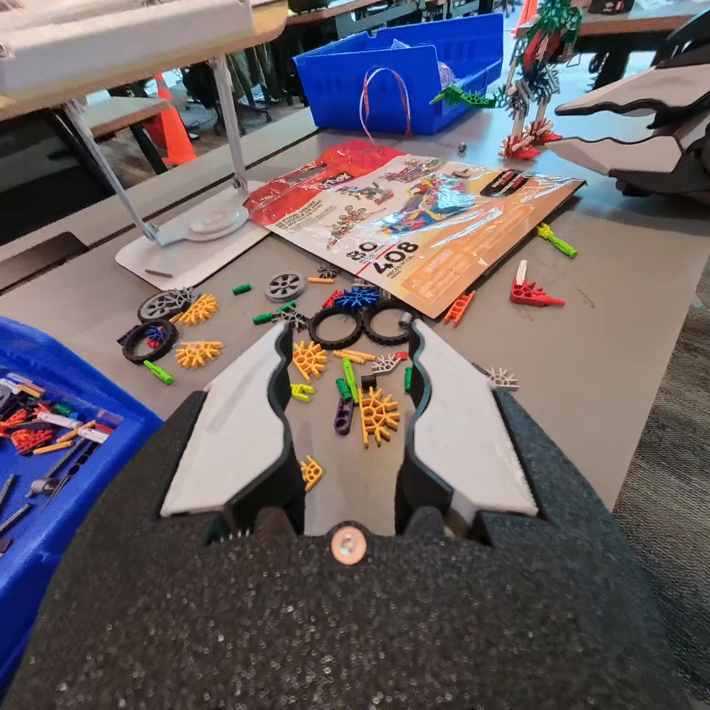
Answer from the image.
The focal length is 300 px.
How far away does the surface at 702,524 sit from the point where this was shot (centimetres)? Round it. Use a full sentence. In camera coordinates, the surface at 702,524 has a depth of 68 cm.
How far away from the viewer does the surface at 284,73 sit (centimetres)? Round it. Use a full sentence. Measured from the camera, the surface at 284,73 is 227 cm away.
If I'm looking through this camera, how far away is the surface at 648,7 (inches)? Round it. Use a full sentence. From the lens, the surface at 648,7 is about 41 in away.
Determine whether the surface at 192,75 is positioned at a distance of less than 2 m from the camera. No
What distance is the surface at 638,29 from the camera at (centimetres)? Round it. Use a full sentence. In camera coordinates, the surface at 638,29 has a depth of 99 cm.
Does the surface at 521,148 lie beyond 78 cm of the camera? No
